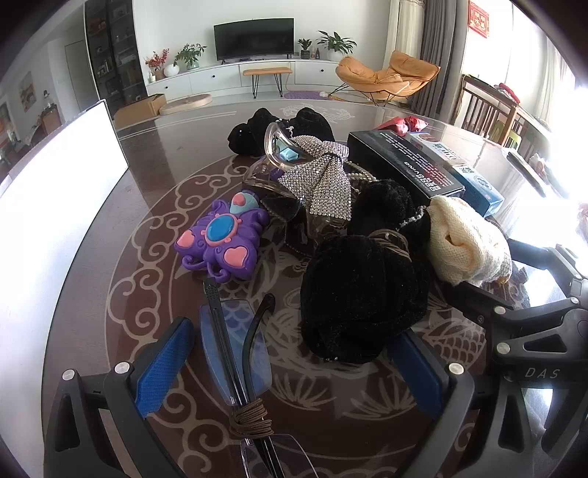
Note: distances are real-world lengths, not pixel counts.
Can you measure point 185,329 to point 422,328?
~12.8 centimetres
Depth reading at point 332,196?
~10.7 centimetres
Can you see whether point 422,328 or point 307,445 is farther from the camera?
Point 422,328
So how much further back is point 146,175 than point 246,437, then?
~13.7 centimetres
